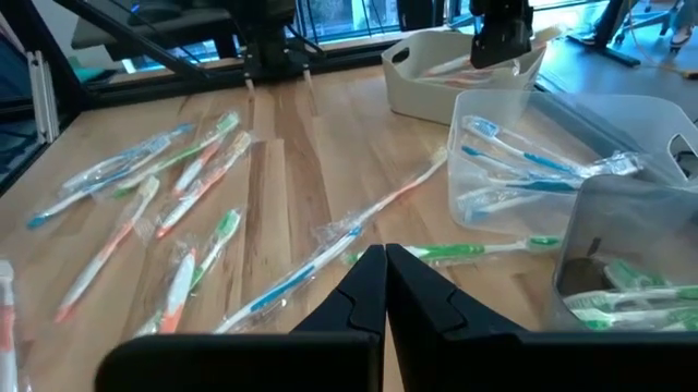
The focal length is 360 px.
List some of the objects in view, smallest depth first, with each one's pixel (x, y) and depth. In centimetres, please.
- green toothbrush: [678, 317], 21.5 cm
- green toothbrush: [603, 301], 23.7 cm
- green toothbrush: [624, 277], 26.2 cm
- clear plastic bin: [628, 260], 27.7 cm
- blue toothbrush: [291, 282], 29.8 cm
- green toothbrush: [431, 254], 30.9 cm
- blue toothbrush: [541, 185], 33.1 cm
- green toothbrush: [228, 225], 35.5 cm
- clear plastic bin: [518, 160], 36.1 cm
- blue toothbrush: [479, 126], 37.2 cm
- blue toothbrush: [471, 151], 38.9 cm
- blue toothbrush: [39, 219], 39.1 cm
- blue toothbrush: [130, 160], 46.3 cm
- beige plastic basket: [408, 96], 48.8 cm
- green toothbrush: [227, 123], 50.8 cm
- black office chair: [202, 23], 85.3 cm
- black office chair: [648, 19], 296.7 cm

